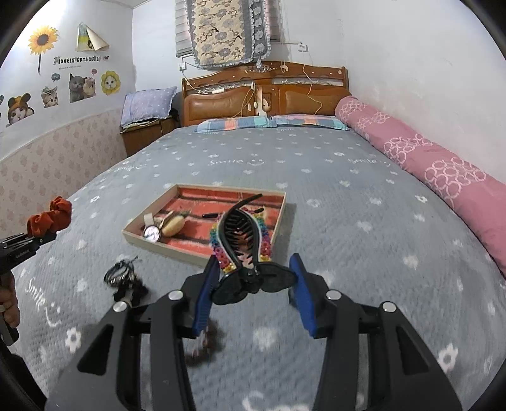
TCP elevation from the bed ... 6.0 in
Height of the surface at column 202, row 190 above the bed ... 0.7 in
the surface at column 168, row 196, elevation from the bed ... 0.6 in
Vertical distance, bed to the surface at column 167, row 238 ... 0.0 in
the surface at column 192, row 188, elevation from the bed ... 0.8 in
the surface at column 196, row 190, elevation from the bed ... 0.6 in
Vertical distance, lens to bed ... 10.0 in
